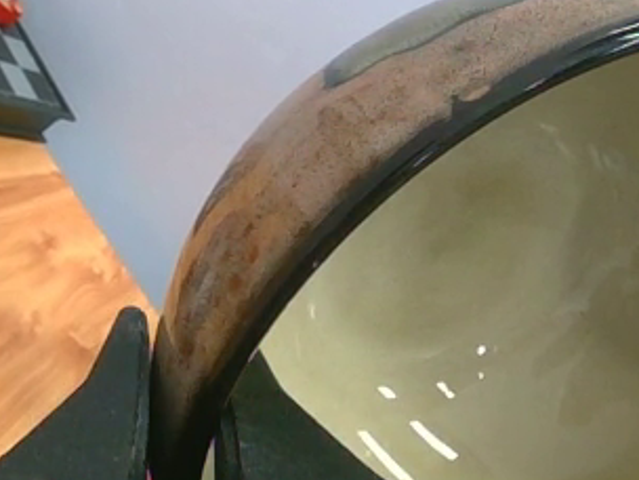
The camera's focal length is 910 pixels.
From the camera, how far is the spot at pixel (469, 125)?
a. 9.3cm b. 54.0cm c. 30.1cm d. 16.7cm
a
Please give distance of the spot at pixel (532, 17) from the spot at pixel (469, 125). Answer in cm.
1.9cm
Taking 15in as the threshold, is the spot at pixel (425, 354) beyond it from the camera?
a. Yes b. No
b
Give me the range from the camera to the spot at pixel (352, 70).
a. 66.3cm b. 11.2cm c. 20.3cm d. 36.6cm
b
